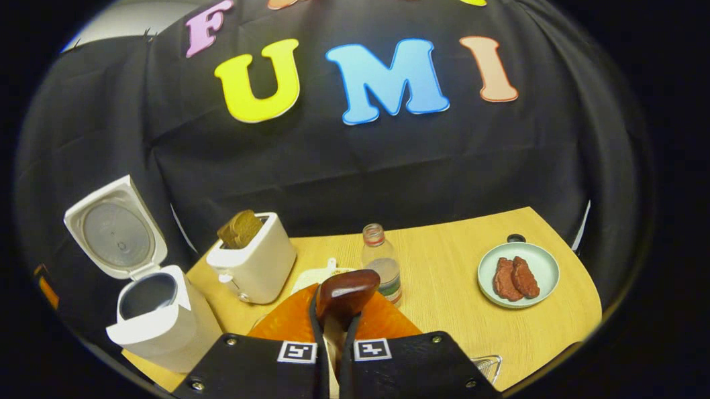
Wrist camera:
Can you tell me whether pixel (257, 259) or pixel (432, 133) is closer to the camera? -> Pixel (257, 259).
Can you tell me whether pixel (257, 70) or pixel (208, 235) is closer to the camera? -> Pixel (257, 70).
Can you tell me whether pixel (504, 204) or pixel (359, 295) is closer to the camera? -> Pixel (359, 295).
